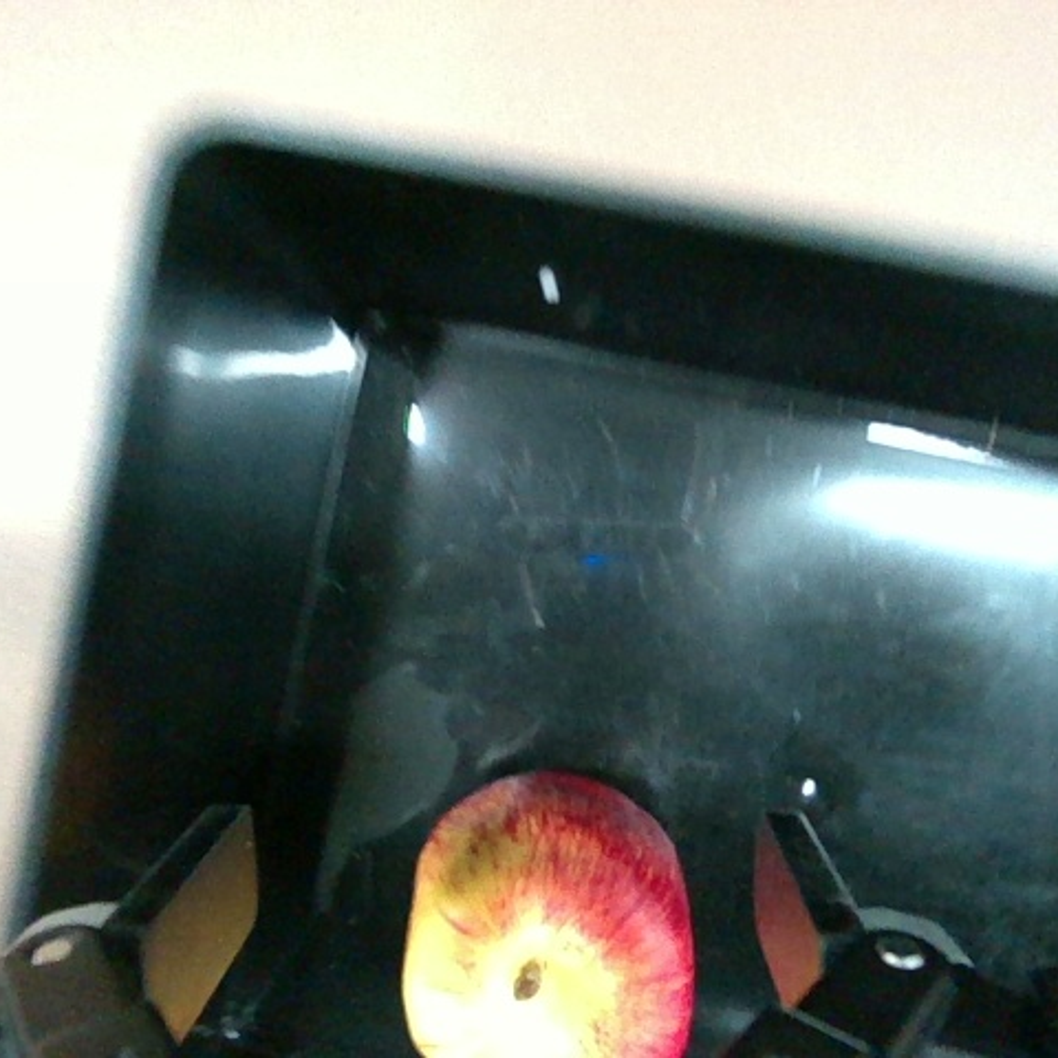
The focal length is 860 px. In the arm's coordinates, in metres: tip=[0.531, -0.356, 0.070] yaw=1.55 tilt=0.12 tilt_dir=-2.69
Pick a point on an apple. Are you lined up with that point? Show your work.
Apple: pixel (547, 926)
Where the gripper would land: (519, 825)
Offset right in the image ≈ 0.006 m
Offset up in the image ≈ -0.018 m
Image right, in the arm's axes = (cos(yaw), sin(yaw)) = (cos(1.55), sin(1.55)) = (0.021, 1.000)
Image up, in the arm's axes = (-sin(yaw), cos(yaw)) = (-1.000, 0.021)
Move = offset right × image right + offset up × image up = 0.006 × (0.021, 1.000) + (-0.018) × (-1.000, 0.021) = (0.018, 0.006) m
Target = tip + move = (0.531, -0.356) + (0.018, 0.006) = (0.549, -0.350) m
Distance to move = √(0.018² + 0.006²) = 0.019 m
Lined up (within 0.02 m)? 0.019 < 0.02, so yes
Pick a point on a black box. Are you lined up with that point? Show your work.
Black box: pixel (236, 574)
Where the gripper would land: (519, 825)
Offset right in the image ≈ -0.068 m
Offset up in the image ≈ 0.056 m
Image right, in the arm's axes = (cos(yaw), sin(yaw)) = (cos(1.55), sin(1.55)) = (0.021, 1.000)
Image up, in the arm's axes = (-sin(yaw), cos(yaw)) = (-1.000, 0.021)
Move = offset right × image right + offset up × image up = -0.068 × (0.021, 1.000) + 0.056 × (-1.000, 0.021) = (-0.057, -0.067) m
Target = tip + move = (0.531, -0.356) + (-0.057, -0.067) = (0.474, -0.423) m
Distance to move = √((-0.057)² + (-0.067)²) = 0.088 m
Lined up (within 0.02 m)? 0.088 ≥ 0.02, so no
